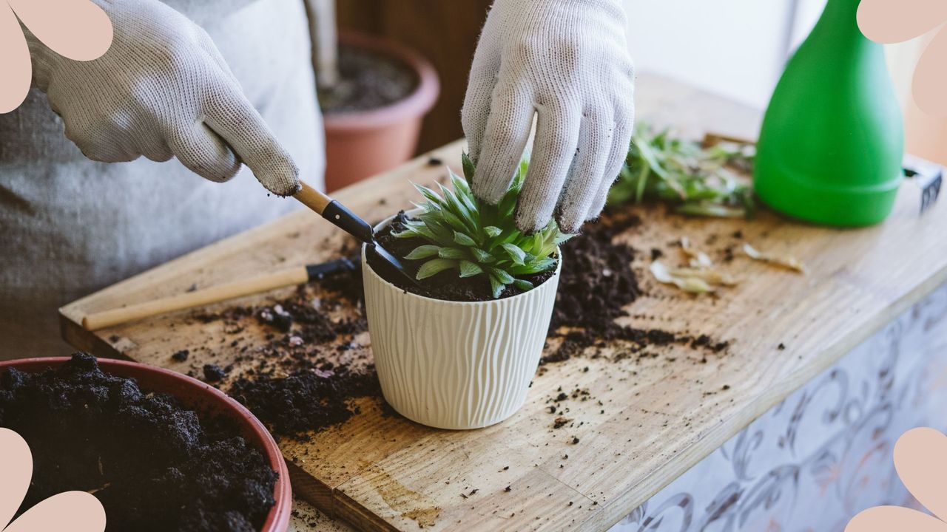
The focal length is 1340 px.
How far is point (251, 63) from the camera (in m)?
0.999
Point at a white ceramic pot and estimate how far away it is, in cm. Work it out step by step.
Location: (456, 351)
Endpoints: (371, 346), (538, 357)
Span in pixels = sqrt((538 - 371)**2 + (357 - 346)**2) = 167 px
Physical span ~ 9.7 cm
Distance = focal length * physical span / span in pixels = 1340 * 9.7 / 167 = 77.8 cm
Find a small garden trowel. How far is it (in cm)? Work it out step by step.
Location: (351, 227)
Endpoints: (300, 184), (416, 281)
Span in pixels = sqrt((416 - 300)**2 + (281 - 184)**2) = 151 px
Physical span ~ 8.9 cm
Distance = focal length * physical span / span in pixels = 1340 * 8.9 / 151 = 79.0 cm
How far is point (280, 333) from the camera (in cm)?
88.0
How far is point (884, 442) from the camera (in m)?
1.080
